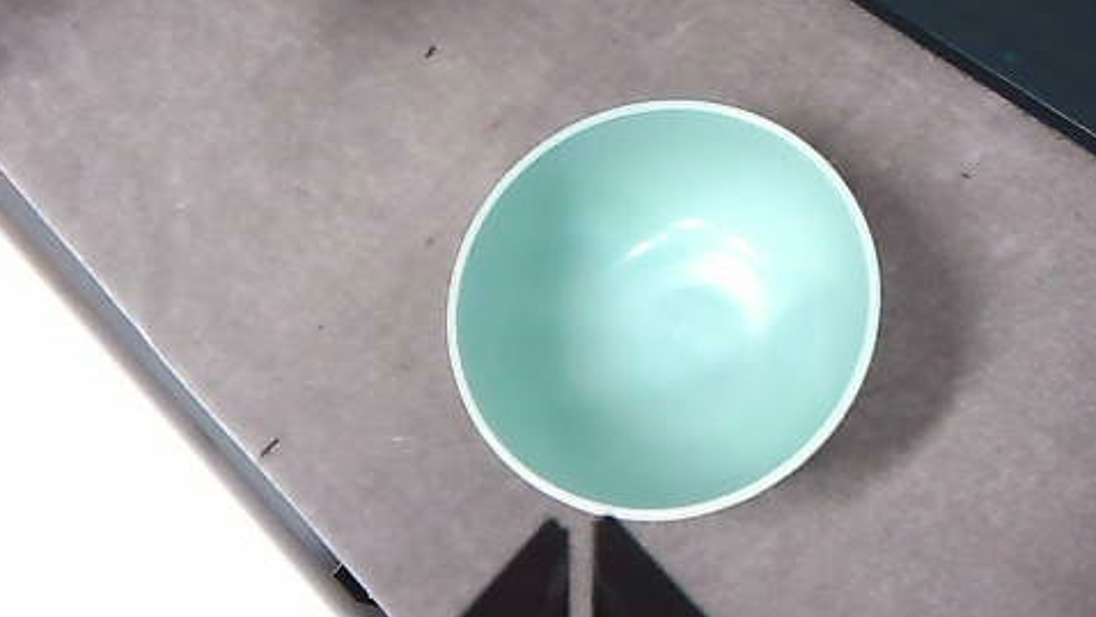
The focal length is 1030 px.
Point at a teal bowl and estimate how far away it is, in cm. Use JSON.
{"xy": [663, 308], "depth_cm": 33.5}
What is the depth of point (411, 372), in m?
0.359
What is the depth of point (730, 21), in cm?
36.4
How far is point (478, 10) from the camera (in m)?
0.394
